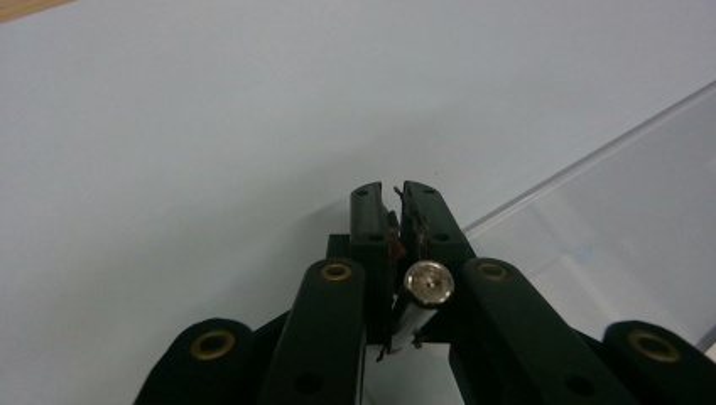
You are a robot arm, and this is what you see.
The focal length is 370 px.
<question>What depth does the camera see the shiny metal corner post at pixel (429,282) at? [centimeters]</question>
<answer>7.2 cm</answer>
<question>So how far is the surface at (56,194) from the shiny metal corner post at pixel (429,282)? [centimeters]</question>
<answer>13.4 cm</answer>
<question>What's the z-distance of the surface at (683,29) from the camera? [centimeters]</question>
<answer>16.4 cm</answer>
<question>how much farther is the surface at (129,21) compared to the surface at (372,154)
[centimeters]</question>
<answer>2.9 cm</answer>
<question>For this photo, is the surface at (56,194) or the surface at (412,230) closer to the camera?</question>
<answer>the surface at (412,230)</answer>
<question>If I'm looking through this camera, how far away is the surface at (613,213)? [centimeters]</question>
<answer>12.6 cm</answer>
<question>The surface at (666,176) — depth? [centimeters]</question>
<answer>13.2 cm</answer>
